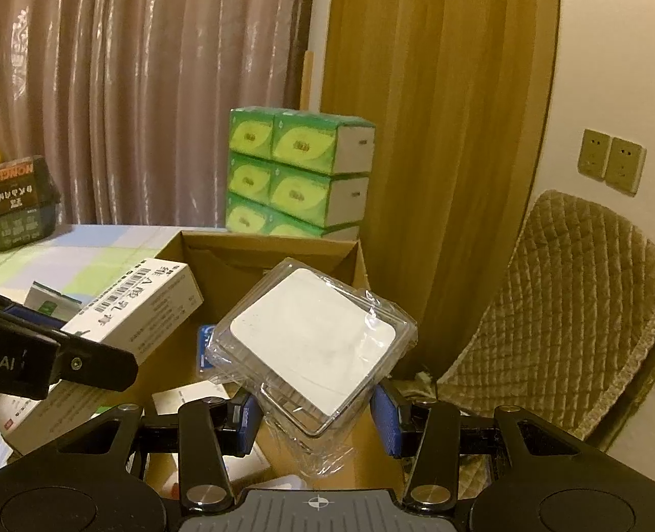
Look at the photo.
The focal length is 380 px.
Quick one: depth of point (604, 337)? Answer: 471mm.
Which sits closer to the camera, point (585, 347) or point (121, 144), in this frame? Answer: Point (585, 347).
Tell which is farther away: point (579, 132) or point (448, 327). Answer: Point (448, 327).
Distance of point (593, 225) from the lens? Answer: 543mm.
